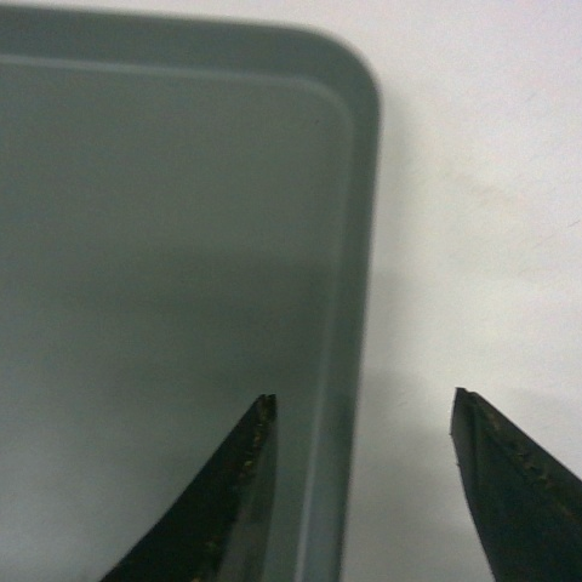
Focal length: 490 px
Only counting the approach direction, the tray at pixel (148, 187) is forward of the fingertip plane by 8 centimetres.
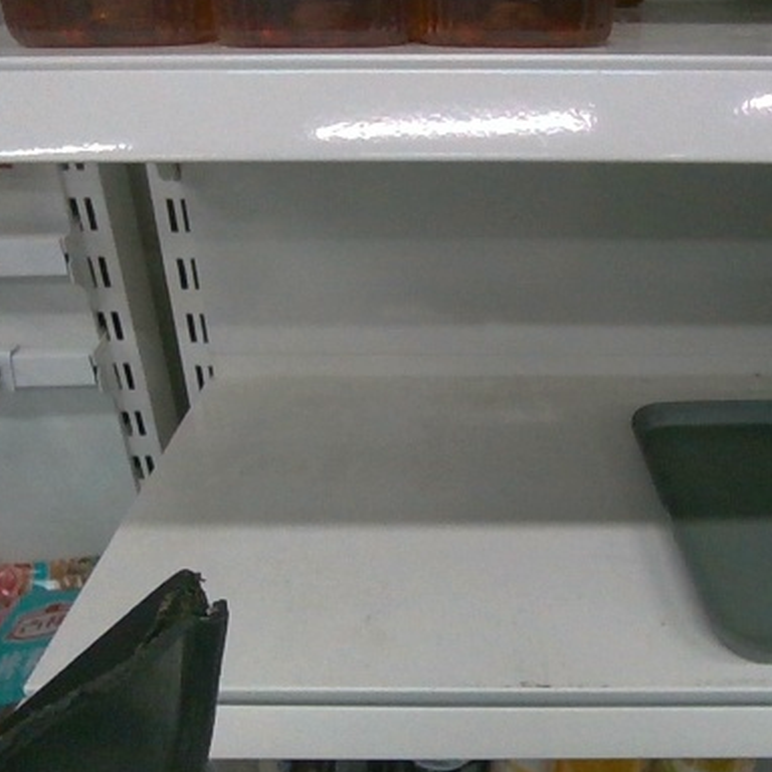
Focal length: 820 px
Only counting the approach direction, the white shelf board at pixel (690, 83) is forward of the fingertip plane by 19 centimetres.
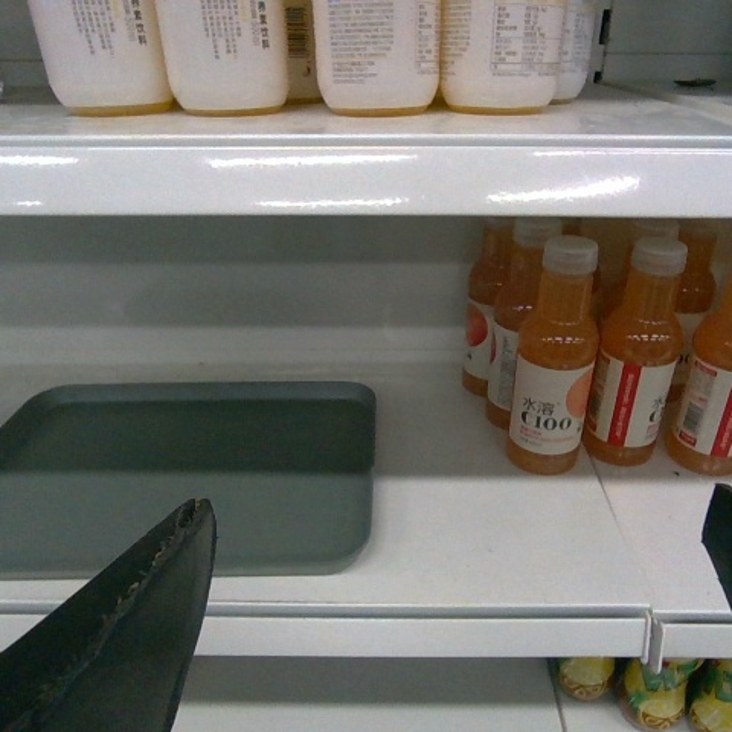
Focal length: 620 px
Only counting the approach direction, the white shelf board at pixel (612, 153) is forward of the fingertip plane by 19 centimetres.
